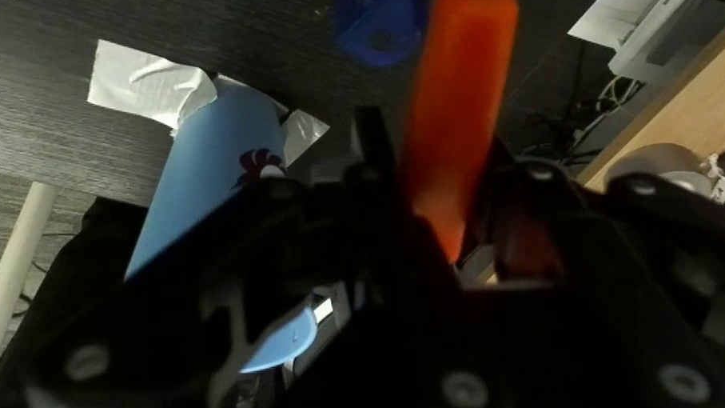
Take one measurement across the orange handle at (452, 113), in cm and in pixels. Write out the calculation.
True size ≈ 1.9 cm
Edge pixels: (411, 105), (495, 123)
Size in the image = sqrt((495 - 411)^2 + (123 - 105)^2) = 86 px
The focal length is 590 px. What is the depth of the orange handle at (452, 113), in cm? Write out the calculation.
Depth = focal length * true size / size in the image = 590 * 1.9 / 86 = 13.0 cm
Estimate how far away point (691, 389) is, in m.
0.07
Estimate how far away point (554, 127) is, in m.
1.68
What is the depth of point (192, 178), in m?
0.30
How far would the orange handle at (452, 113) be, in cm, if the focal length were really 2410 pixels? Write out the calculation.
Depth = focal length * true size / size in the image = 2410 * 1.9 / 86 = 53.2 cm
